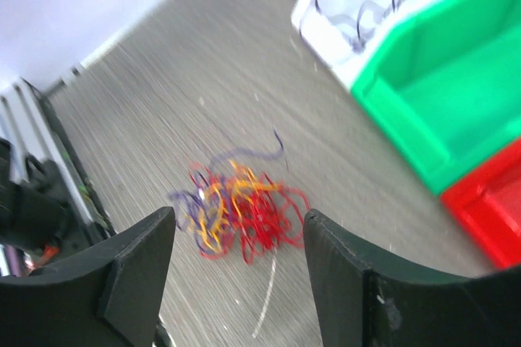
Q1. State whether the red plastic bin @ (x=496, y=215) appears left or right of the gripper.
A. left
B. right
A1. B

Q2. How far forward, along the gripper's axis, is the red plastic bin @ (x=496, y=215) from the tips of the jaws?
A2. 2.6 cm.

